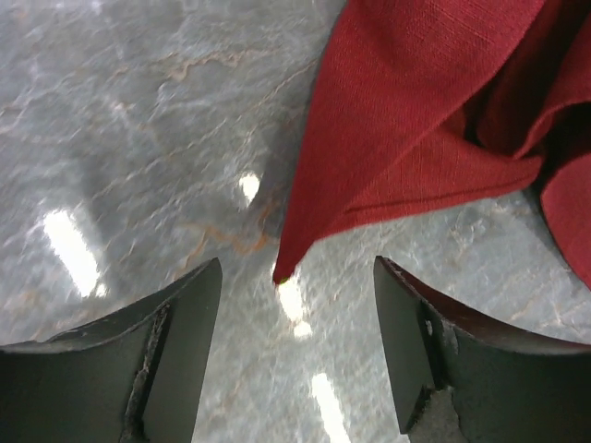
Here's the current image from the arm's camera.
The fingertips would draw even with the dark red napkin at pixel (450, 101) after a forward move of 1.7 inches.
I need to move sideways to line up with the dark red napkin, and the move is 2.3 inches right.
